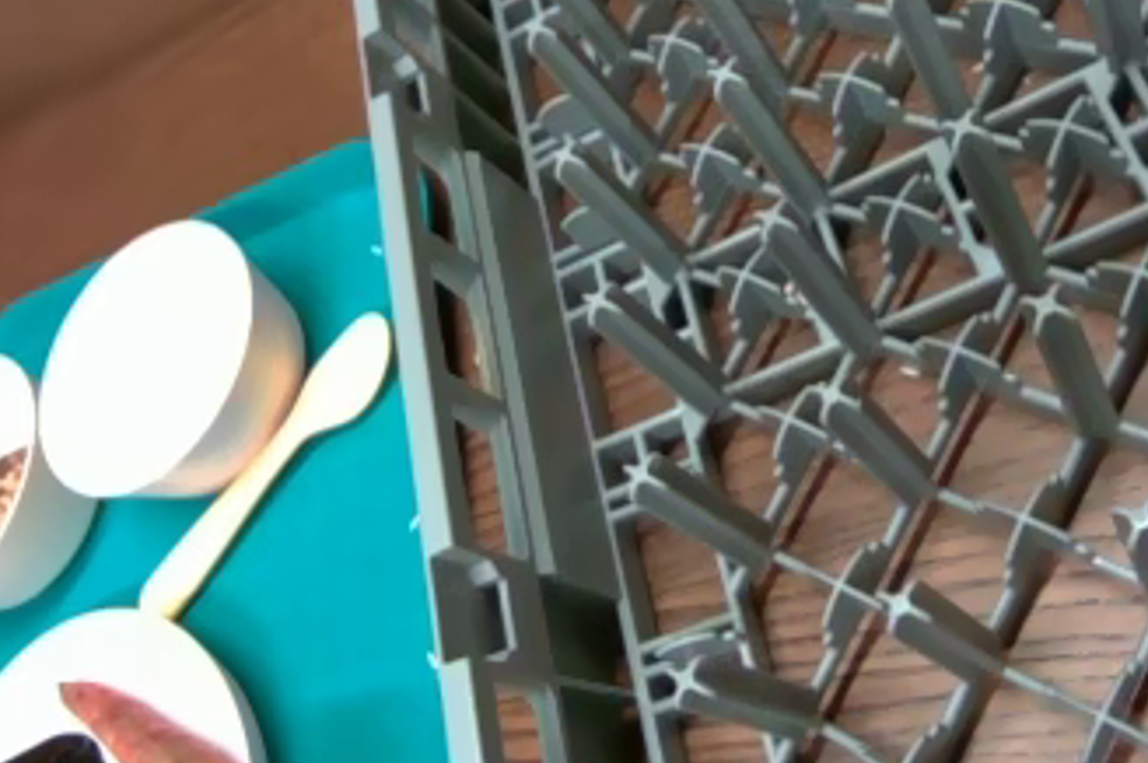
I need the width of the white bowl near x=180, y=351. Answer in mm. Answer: Close to 116 millimetres.
